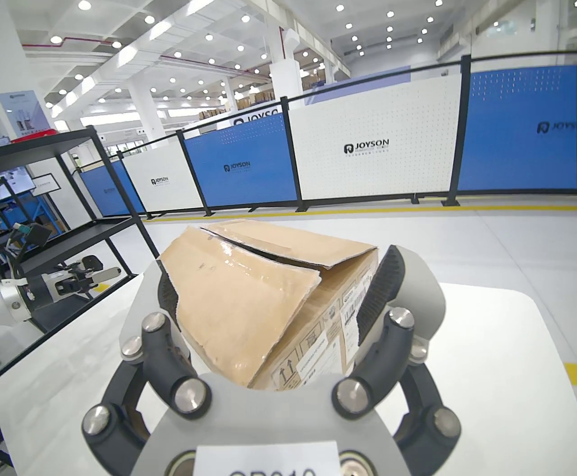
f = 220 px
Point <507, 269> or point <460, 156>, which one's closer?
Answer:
Point <507, 269>.
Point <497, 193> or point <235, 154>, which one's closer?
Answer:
Point <497, 193>.
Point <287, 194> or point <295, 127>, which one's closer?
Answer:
Point <295, 127>.
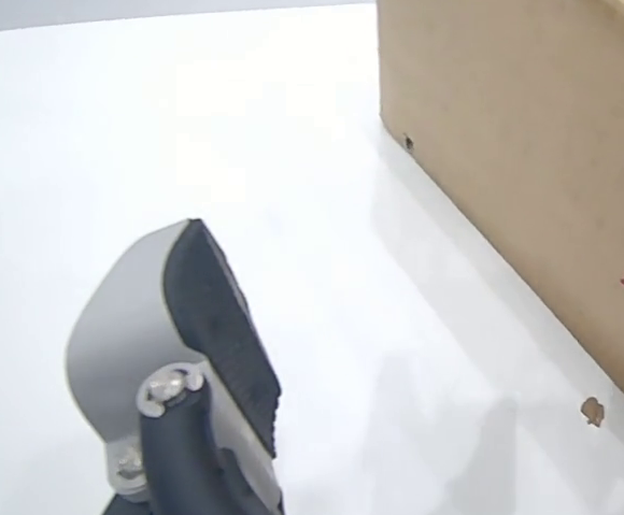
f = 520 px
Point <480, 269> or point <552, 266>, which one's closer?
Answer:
Point <552, 266>.
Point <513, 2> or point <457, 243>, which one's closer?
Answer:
Point <513, 2>.
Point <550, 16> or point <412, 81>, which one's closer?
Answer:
Point <550, 16>.
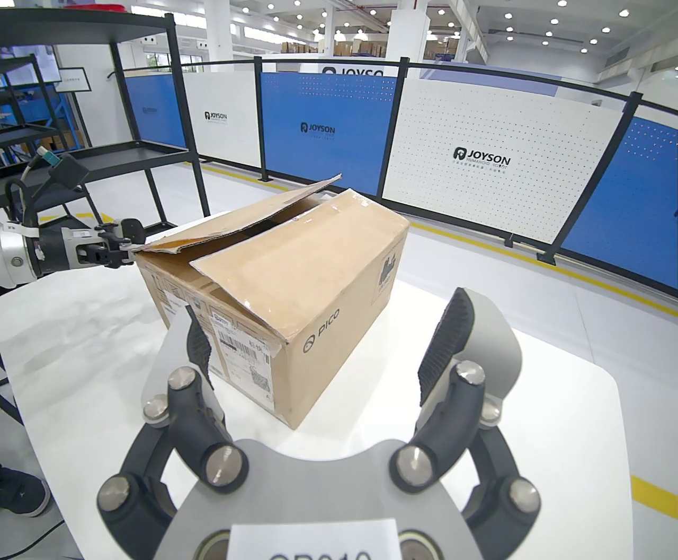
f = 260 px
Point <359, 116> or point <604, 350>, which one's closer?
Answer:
Point <604, 350>.
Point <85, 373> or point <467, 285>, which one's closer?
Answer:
Point <85, 373>.
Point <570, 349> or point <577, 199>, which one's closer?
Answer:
Point <570, 349>.
